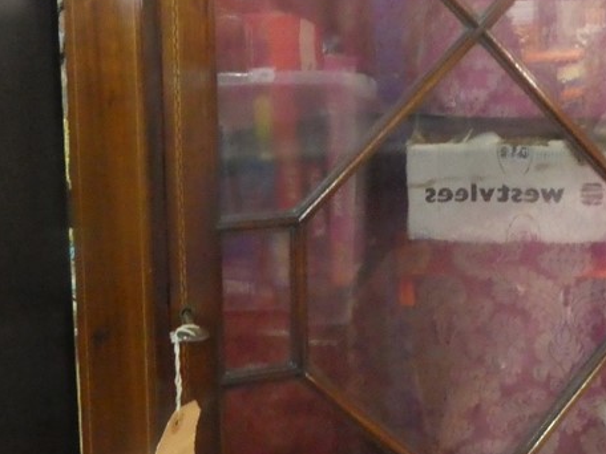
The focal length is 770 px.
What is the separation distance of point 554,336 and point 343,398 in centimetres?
18

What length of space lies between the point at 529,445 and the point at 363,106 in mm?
278

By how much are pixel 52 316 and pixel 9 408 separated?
0.05 meters

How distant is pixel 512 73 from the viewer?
51 centimetres

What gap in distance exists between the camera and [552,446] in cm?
59

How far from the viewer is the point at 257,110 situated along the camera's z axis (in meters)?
0.48

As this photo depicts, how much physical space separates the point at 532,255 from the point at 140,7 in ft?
1.09

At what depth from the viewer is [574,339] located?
1.89 ft

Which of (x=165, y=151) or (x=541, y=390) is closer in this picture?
(x=165, y=151)

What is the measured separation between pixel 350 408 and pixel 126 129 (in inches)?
9.2

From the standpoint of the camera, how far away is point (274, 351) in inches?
19.3

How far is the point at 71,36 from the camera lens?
16.5 inches

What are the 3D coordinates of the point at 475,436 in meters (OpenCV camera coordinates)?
(0.13, 0.16, 0.59)

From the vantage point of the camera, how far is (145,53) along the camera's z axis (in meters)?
0.42

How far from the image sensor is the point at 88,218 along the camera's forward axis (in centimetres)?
43

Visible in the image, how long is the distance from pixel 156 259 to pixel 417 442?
240 mm

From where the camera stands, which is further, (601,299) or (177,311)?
(601,299)

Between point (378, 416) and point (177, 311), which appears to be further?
point (378, 416)

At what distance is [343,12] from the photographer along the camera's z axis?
51 centimetres

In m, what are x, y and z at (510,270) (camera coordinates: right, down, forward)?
(0.16, 0.03, 0.58)

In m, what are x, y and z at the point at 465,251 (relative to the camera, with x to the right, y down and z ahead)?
(0.12, 0.02, 0.57)
